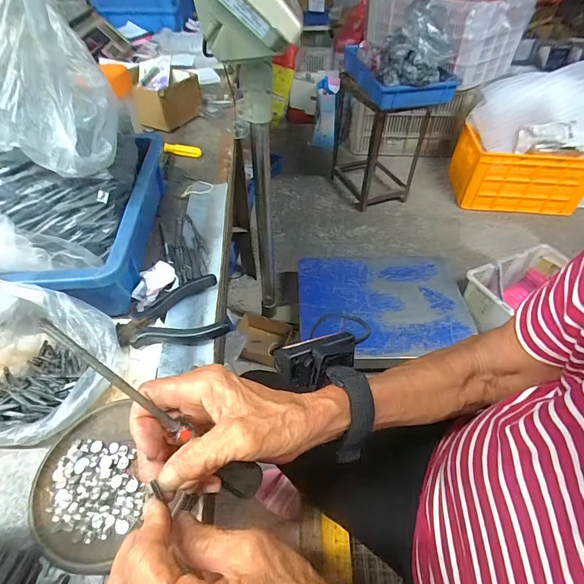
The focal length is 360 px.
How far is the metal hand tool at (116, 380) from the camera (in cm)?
20.2
